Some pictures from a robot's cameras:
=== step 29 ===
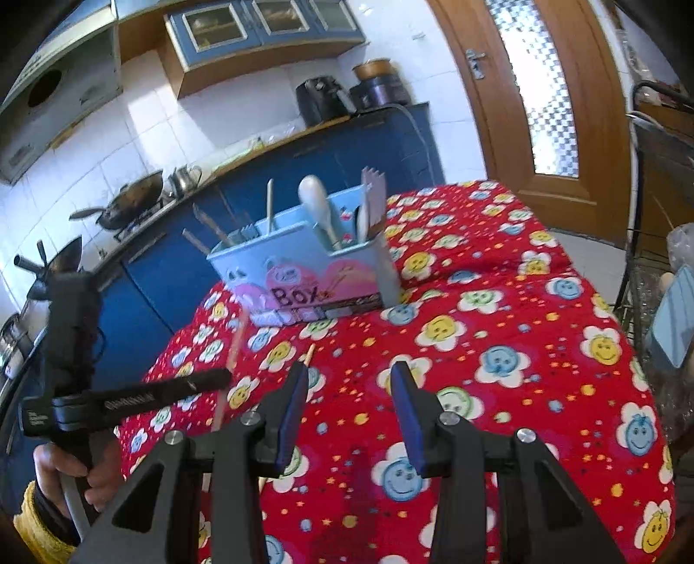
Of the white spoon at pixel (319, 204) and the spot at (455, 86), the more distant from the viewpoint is the spot at (455, 86).
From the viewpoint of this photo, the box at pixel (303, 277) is 10 inches away.
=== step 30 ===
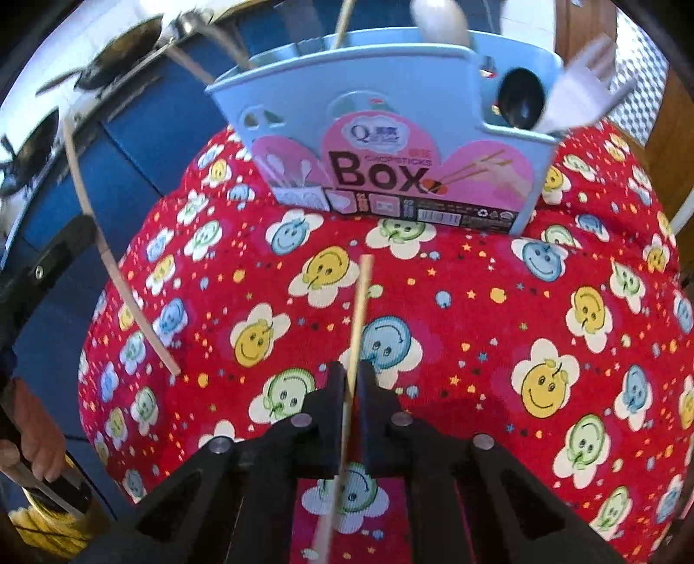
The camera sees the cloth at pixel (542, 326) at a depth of 4 inches.
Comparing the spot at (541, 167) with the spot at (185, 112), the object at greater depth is the spot at (185, 112).
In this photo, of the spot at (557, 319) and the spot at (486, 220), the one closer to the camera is the spot at (557, 319).
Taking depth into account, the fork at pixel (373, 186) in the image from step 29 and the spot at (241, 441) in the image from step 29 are 7 inches apart.
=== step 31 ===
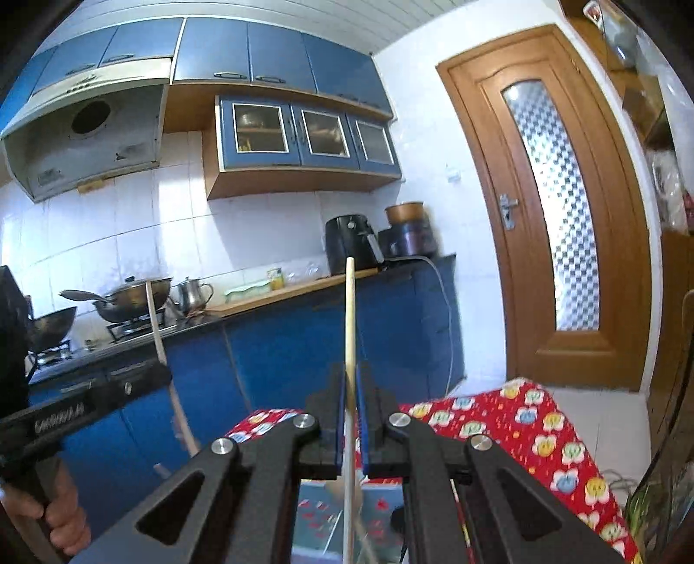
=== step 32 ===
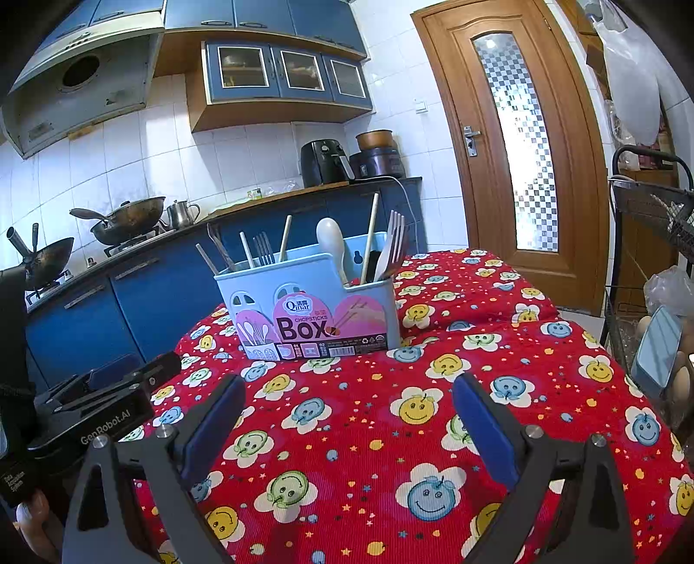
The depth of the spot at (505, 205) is 47 inches.
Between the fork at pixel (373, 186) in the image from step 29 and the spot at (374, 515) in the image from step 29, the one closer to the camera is the spot at (374, 515) in the image from step 29.
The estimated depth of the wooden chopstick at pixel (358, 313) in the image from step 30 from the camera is 5 inches.
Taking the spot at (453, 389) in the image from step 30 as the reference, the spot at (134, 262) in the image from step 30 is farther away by 4 inches.
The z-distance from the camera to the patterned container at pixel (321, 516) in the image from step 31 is 7 inches.
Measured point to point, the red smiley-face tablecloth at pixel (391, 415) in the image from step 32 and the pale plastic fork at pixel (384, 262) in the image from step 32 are 5 inches apart.
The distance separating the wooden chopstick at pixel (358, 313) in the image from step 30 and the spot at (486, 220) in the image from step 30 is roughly 4 inches.
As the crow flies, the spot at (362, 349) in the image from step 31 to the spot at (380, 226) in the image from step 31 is 41 inches.
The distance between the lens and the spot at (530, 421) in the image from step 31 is 11 inches.
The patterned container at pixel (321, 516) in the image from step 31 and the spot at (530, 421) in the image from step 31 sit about 12 inches from each other.
